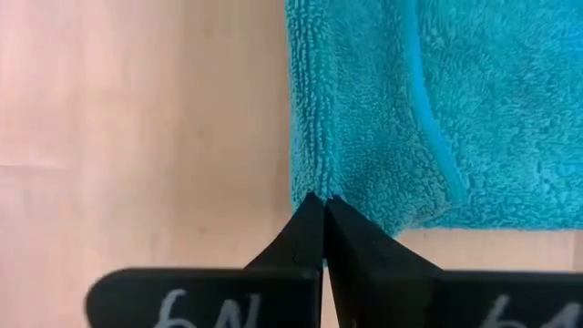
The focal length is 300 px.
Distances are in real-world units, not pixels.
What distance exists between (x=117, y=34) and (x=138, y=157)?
0.057 metres

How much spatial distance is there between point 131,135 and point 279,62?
0.077 m

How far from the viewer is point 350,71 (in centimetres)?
12.8

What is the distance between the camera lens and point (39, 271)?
0.142m

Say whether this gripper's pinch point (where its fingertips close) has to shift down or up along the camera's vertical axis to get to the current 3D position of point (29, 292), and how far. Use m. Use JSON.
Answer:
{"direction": "down", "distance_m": 0.043}

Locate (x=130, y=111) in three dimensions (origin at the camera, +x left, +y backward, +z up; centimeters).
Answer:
(7.6, -13.8, 2.5)

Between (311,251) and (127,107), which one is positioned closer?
(311,251)

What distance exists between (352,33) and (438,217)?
0.089 m

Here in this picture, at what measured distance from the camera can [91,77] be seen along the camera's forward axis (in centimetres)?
13.7

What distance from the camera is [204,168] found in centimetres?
13.9

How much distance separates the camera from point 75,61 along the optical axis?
13.7cm

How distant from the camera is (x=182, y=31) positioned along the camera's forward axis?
136 millimetres

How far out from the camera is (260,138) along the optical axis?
0.451 ft

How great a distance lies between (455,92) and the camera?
131 mm

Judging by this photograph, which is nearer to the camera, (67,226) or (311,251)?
(311,251)

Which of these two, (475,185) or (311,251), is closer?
(311,251)

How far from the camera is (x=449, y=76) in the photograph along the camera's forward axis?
0.131 meters

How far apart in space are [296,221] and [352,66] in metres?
0.078

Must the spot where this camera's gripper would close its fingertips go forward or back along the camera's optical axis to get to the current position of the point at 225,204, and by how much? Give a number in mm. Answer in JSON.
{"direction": "forward", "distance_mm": 30}

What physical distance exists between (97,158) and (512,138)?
0.190 metres

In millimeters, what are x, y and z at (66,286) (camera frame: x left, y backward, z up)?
(110, -142, -59)

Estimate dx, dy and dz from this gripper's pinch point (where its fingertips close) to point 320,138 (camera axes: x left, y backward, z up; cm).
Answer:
(0.0, -1.4, 2.9)

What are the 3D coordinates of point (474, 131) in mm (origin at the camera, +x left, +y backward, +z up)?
(-80, -131, 14)

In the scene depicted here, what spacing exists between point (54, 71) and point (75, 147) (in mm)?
36

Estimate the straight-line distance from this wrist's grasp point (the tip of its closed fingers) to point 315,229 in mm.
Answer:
30
